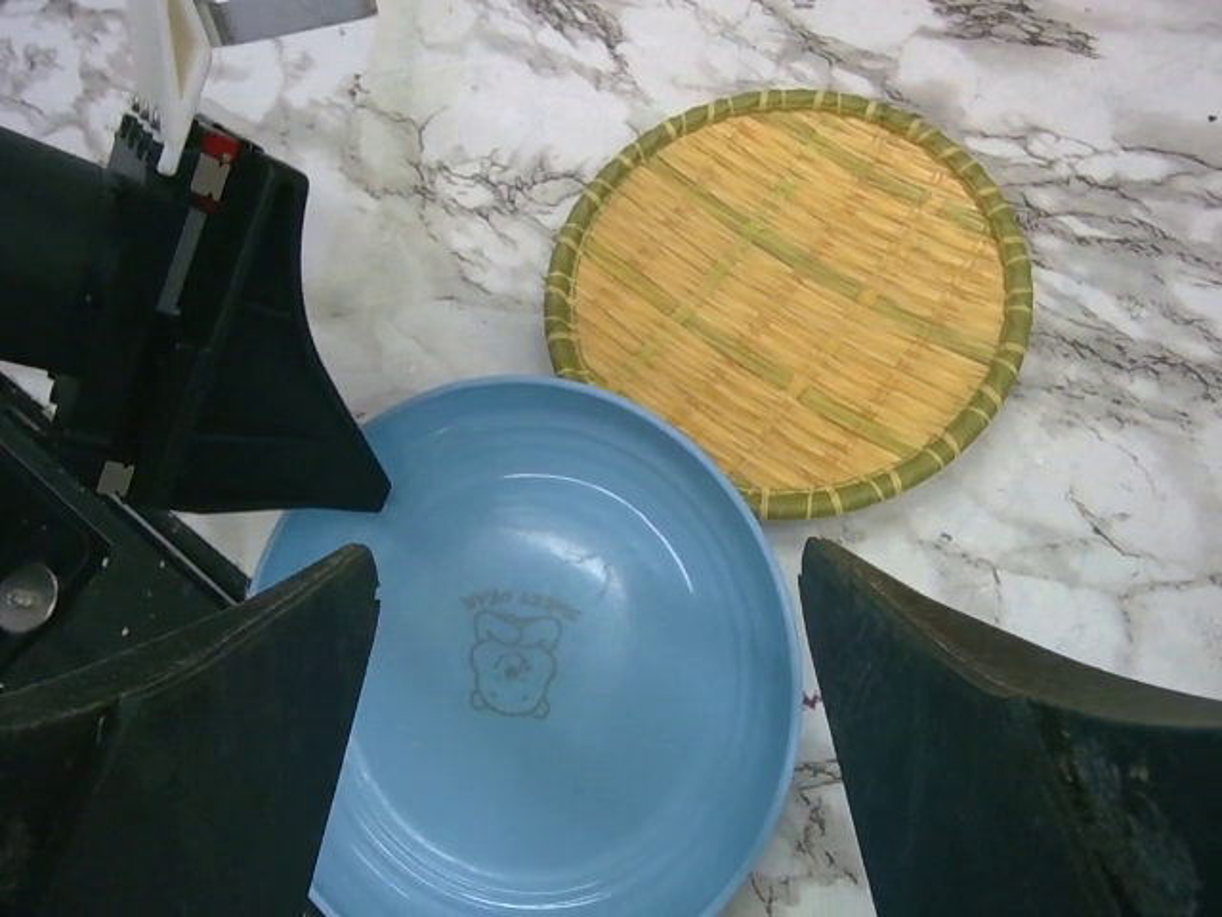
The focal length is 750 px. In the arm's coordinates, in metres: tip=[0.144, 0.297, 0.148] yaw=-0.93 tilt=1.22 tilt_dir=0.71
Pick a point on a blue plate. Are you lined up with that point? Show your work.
Blue plate: pixel (575, 734)
Going straight down, the gripper lands at: (661, 630)
Offset right in the picture ≈ -0.032 m
Offset up in the picture ≈ -0.033 m
Picture right, in the arm's axes = (cos(yaw), sin(yaw)) = (cos(-0.93), sin(-0.93)) = (0.598, -0.802)
Picture up, in the arm's axes = (-sin(yaw), cos(yaw)) = (0.802, 0.598)
Move = offset right * picture right + offset up * picture up = -0.032 * (0.598, -0.802) + (-0.033) * (0.802, 0.598) = (-0.046, 0.006) m
Target = tip + move = (0.144, 0.297) + (-0.046, 0.006) = (0.098, 0.303) m
Length of the move = sqrt((-0.046)^2 + 0.006^2) = 0.046 m
Lined up (within 0.02 m)? 0.046 >= 0.02, so no
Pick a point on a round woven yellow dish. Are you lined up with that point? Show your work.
Round woven yellow dish: pixel (791, 272)
Going straight down, the gripper lands at: (661, 630)
Offset right in the picture ≈ 0.055 m
Offset up in the picture ≈ 0.137 m
Picture right, in the arm's axes = (cos(yaw), sin(yaw)) = (cos(-0.93), sin(-0.93)) = (0.598, -0.802)
Picture up, in the arm's axes = (-sin(yaw), cos(yaw)) = (0.802, 0.598)
Move = offset right * picture right + offset up * picture up = 0.055 * (0.598, -0.802) + 0.137 * (0.802, 0.598) = (0.143, 0.038) m
Target = tip + move = (0.144, 0.297) + (0.143, 0.038) = (0.287, 0.335) m
Length of the move = sqrt(0.143^2 + 0.038^2) = 0.148 m
Lined up (within 0.02 m)? 0.148 >= 0.02, so no
